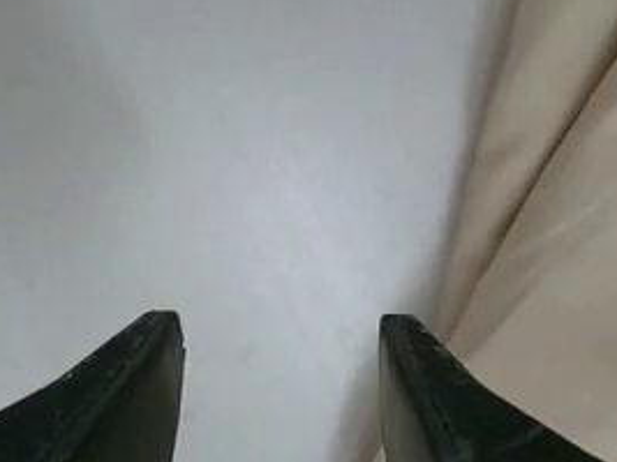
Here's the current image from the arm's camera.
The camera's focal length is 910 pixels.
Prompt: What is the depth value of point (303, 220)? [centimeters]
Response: approximately 24.7 centimeters

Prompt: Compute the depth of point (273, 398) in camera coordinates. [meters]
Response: approximately 0.259 meters

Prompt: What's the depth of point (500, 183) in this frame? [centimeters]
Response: approximately 25.8 centimeters

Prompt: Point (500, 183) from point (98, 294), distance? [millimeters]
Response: approximately 116 millimeters

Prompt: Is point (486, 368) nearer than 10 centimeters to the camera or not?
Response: no

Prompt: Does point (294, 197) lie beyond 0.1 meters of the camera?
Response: yes

